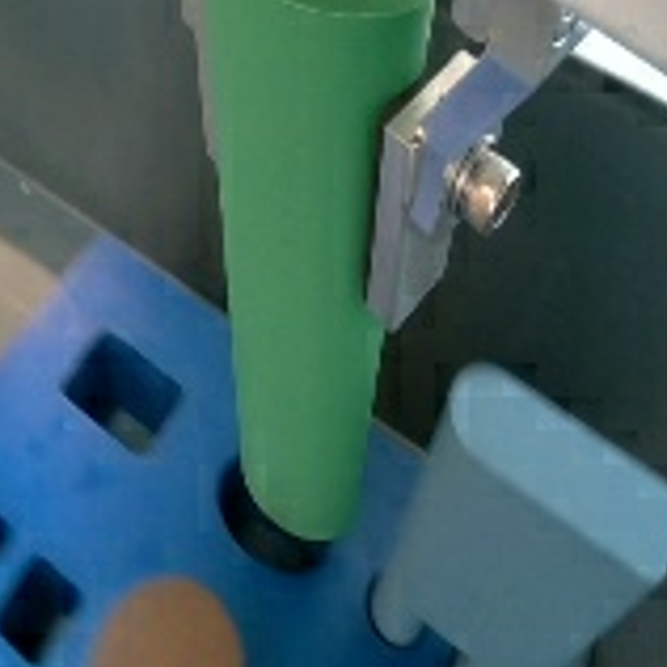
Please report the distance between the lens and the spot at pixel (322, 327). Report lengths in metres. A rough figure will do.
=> I'd say 0.15 metres.
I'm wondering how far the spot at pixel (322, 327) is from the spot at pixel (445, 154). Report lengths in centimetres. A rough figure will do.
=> Approximately 5 centimetres.
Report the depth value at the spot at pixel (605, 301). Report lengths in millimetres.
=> I'd estimate 259 millimetres.
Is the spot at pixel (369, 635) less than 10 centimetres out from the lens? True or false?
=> false
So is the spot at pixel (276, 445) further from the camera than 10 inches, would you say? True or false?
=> false
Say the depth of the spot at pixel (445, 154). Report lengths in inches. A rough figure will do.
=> About 4 inches from the camera.
